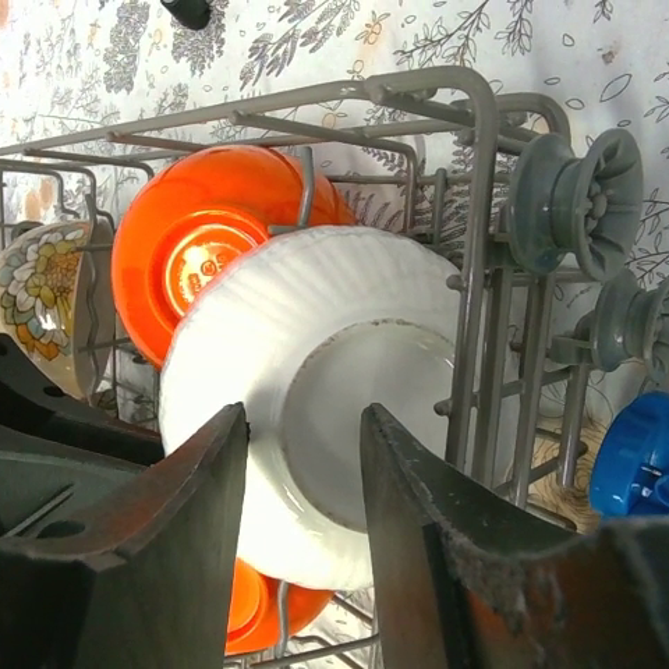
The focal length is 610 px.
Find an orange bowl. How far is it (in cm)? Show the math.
Position in the image: (202, 215)
Opposite edges: (118, 313), (269, 151)
Size in the image = √((269 − 118)² + (313 − 151)²) = 221 px
Physical size ≈ 9.2 cm
Depth = focal length × physical size ÷ size in the image = 610 × 9.2 ÷ 221 = 25.4 cm
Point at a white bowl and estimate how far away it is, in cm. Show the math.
Position in the image: (314, 337)
Opposite edges: (287, 578), (321, 227)
Size in the image = √((321 − 287)² + (578 − 227)²) = 353 px
Physical size ≈ 9.8 cm
Depth = focal length × physical size ÷ size in the image = 610 × 9.8 ÷ 353 = 16.9 cm
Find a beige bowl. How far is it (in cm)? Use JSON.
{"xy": [35, 305], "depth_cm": 35.8}
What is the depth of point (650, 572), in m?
0.032
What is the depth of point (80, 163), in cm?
47.5
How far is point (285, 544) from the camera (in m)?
0.164
